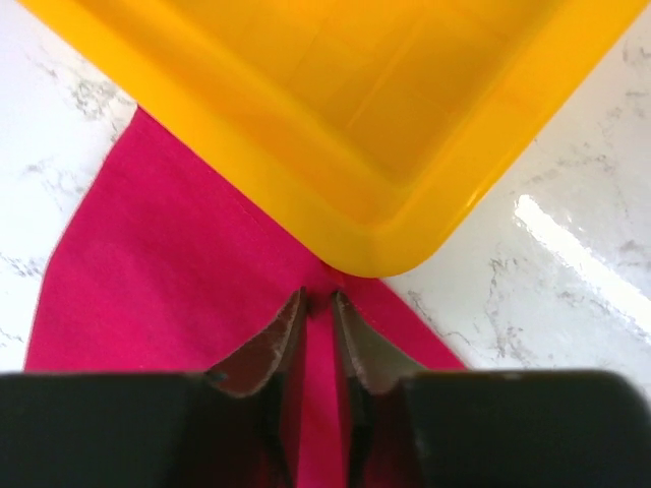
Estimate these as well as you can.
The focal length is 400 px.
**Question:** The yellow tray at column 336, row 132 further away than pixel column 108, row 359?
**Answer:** no

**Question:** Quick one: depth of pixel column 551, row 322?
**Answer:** 13.5 centimeters

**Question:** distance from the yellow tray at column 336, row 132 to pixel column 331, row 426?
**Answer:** 11.7 centimeters

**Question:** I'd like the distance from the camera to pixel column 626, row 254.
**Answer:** 12.5 centimeters

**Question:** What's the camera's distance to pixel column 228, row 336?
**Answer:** 17.2 centimeters

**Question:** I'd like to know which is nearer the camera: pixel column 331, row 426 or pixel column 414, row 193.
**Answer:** pixel column 414, row 193

